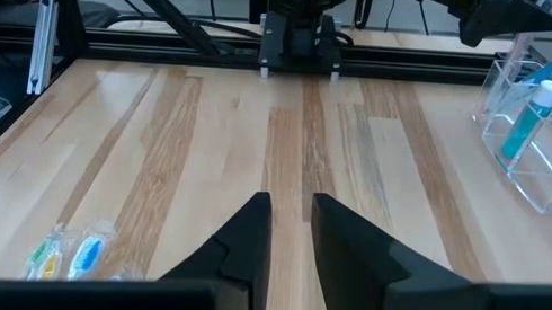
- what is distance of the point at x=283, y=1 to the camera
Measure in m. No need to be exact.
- 0.51 meters.
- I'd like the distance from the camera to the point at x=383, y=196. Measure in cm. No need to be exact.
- 39 centimeters.
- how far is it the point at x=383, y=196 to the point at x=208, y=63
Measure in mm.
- 341 millimeters.
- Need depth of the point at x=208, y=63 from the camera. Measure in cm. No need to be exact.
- 57 centimeters.
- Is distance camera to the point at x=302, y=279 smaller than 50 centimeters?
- Yes.
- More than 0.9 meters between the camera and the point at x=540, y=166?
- No.
